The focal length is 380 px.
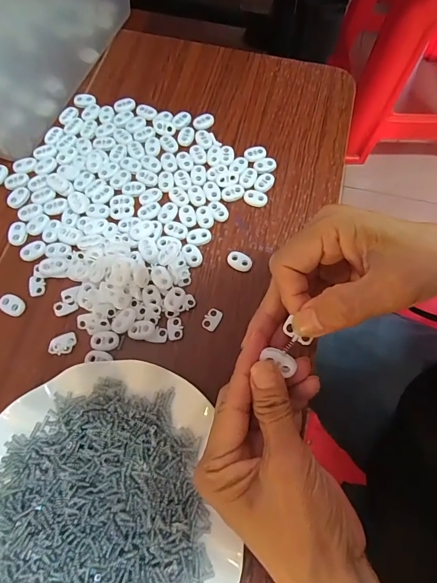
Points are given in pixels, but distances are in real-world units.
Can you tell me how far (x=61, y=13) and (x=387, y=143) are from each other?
0.820 m

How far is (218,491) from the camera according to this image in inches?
8.18

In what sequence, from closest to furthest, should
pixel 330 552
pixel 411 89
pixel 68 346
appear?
pixel 330 552 < pixel 68 346 < pixel 411 89

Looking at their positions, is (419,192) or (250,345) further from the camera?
(419,192)

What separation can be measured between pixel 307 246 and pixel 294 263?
0.042 feet

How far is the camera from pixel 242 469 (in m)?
0.211

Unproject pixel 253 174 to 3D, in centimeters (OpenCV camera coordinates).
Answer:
(3.4, -11.5, 36.1)

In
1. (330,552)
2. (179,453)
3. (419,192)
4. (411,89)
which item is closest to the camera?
(330,552)

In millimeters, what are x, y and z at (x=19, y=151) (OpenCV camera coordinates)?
(-197, -140, 378)

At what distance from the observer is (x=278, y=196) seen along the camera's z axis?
1.191ft

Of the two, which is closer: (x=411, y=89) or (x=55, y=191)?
(x=55, y=191)

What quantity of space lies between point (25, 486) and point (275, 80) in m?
0.440

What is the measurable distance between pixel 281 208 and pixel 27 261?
0.238 metres

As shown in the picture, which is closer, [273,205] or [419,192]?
[273,205]

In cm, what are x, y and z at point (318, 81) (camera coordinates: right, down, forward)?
(11.3, -23.7, 40.5)

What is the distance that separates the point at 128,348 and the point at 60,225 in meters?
0.132

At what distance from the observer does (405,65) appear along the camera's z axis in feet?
2.492

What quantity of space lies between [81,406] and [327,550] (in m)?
0.189

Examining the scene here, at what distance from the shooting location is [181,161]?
1.212 feet

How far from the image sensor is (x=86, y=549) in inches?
10.52

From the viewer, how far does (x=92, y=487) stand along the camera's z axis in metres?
0.280

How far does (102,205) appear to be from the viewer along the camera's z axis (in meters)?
0.358

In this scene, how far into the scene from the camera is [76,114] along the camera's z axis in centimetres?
39.2
